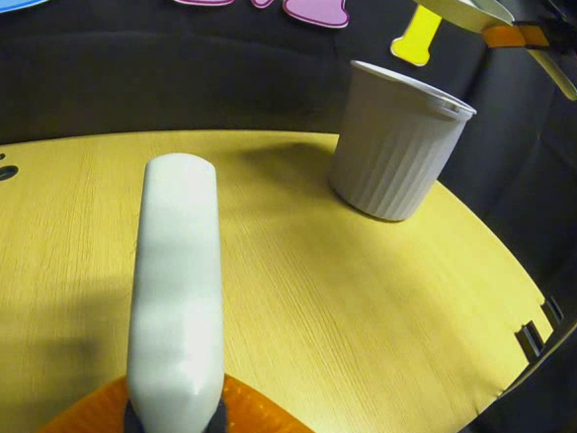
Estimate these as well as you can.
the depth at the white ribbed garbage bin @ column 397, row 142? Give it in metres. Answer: The depth is 0.432 m.
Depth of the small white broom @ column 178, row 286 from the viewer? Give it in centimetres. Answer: Estimated at 11.0 cm.
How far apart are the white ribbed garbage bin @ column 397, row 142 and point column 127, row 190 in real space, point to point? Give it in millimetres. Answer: Approximately 401 mm.
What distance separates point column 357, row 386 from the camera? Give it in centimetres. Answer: The depth is 27.3 cm.
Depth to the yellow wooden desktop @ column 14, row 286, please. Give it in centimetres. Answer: The yellow wooden desktop @ column 14, row 286 sits about 23.3 cm away.
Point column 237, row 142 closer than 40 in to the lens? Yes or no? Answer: Yes
